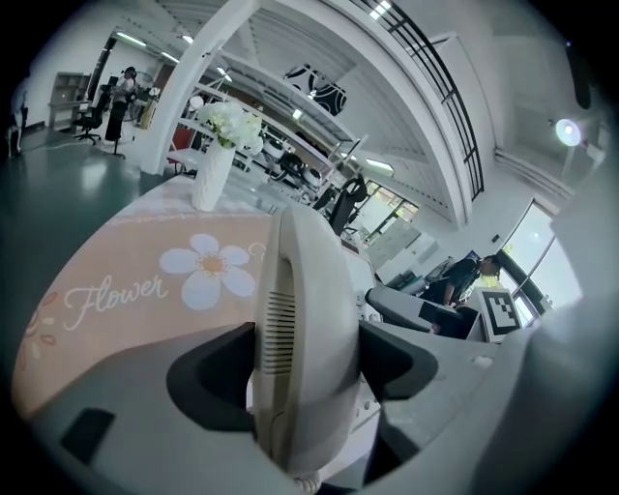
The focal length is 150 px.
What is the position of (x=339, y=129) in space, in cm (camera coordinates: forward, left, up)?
(138.7, -36.7, 138.6)

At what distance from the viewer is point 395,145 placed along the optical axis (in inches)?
98.56

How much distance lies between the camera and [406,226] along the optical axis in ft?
10.922

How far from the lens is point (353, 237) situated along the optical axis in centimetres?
483.8

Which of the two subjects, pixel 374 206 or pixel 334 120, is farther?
pixel 374 206

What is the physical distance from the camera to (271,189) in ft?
6.911

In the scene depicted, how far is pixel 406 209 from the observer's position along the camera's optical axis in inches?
152.39

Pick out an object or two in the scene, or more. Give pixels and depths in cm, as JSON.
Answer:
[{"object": "handset", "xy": [300, 329], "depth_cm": 7.1}]

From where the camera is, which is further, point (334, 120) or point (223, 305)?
point (334, 120)

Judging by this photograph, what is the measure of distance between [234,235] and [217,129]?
0.782ft

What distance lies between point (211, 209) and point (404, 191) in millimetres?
5127

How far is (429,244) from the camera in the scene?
2.776m

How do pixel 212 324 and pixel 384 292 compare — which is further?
pixel 212 324

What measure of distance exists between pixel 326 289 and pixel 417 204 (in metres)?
4.826

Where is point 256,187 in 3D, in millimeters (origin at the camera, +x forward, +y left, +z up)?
(1876, 707, 863)

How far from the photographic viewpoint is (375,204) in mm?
4743

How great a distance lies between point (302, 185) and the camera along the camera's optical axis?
166.8cm

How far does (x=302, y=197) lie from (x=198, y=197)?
2178mm
